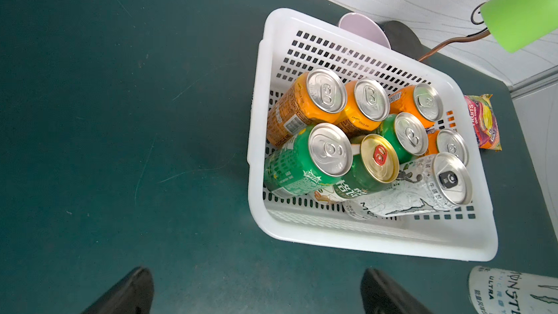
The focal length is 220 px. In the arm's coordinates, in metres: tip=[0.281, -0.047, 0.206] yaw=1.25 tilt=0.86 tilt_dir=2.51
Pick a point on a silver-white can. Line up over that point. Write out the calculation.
Silver-white can: pixel (430, 186)
Going straight down, the gripper lands at: (204, 252)
Offset right in the picture ≈ 0.202 m
Offset up in the picture ≈ 0.061 m
Picture right, in the arm's axes = (cos(yaw), sin(yaw)) = (cos(1.25), sin(1.25)) = (0.315, 0.949)
Picture up, in the arm's axes = (-sin(yaw), cos(yaw)) = (-0.949, 0.315)
Move = offset right · picture right + offset up · picture up = 0.202 · (0.315, 0.949) + 0.061 · (-0.949, 0.315) = (0.006, 0.211) m
New position = tip + move = (0.281, -0.047) + (0.006, 0.211) = (0.287, 0.164) m
Distance to move = √(0.006² + 0.211²) = 0.211 m
Lined up before moving (within 0.02 m)? 0.211 ≥ 0.02, so no
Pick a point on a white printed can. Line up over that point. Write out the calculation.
White printed can: pixel (518, 293)
Going straight down, the gripper lands at: (204, 252)
Offset right in the picture ≈ 0.430 m
Offset up in the picture ≈ -0.054 m
Picture right, in the arm's axes = (cos(yaw), sin(yaw)) = (cos(1.25), sin(1.25)) = (0.315, 0.949)
Picture up, in the arm's axes = (-sin(yaw), cos(yaw)) = (-0.949, 0.315)
Move = offset right · picture right + offset up · picture up = 0.430 · (0.315, 0.949) + (-0.054) · (-0.949, 0.315) = (0.187, 0.391) m
New position = tip + move = (0.281, -0.047) + (0.187, 0.391) = (0.468, 0.344) m
Distance to move = √(0.187² + 0.391²) = 0.433 m
Lined up before moving (within 0.02 m)? 0.433 ≥ 0.02, so no
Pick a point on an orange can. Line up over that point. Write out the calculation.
Orange can: pixel (417, 99)
Going straight down, the gripper lands at: (204, 252)
Offset right in the picture ≈ 0.253 m
Offset up in the picture ≈ 0.179 m
Picture right, in the arm's axes = (cos(yaw), sin(yaw)) = (cos(1.25), sin(1.25)) = (0.315, 0.949)
Picture up, in the arm's axes = (-sin(yaw), cos(yaw)) = (-0.949, 0.315)
Move = offset right · picture right + offset up · picture up = 0.253 · (0.315, 0.949) + 0.179 · (-0.949, 0.315) = (-0.090, 0.296) m
New position = tip + move = (0.281, -0.047) + (-0.090, 0.296) = (0.191, 0.249) m
Distance to move = √((-0.090)² + 0.296²) = 0.309 m
Lined up before moving (within 0.02 m)? 0.309 ≥ 0.02, so no
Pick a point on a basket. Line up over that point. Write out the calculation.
Basket: pixel (302, 44)
Going straight down, the gripper lands at: (204, 252)
Offset right in the picture ≈ 0.109 m
Offset up in the picture ≈ 0.262 m
Picture right, in the arm's axes = (cos(yaw), sin(yaw)) = (cos(1.25), sin(1.25)) = (0.315, 0.949)
Picture up, in the arm's axes = (-sin(yaw), cos(yaw)) = (-0.949, 0.315)
Move = offset right · picture right + offset up · picture up = 0.109 · (0.315, 0.949) + 0.262 · (-0.949, 0.315) = (-0.214, 0.186) m
New position = tip + move = (0.281, -0.047) + (-0.214, 0.186) = (0.067, 0.139) m
Distance to move = √((-0.214)² + 0.186²) = 0.284 m
Lined up before moving (within 0.02 m)? 0.284 ≥ 0.02, so no
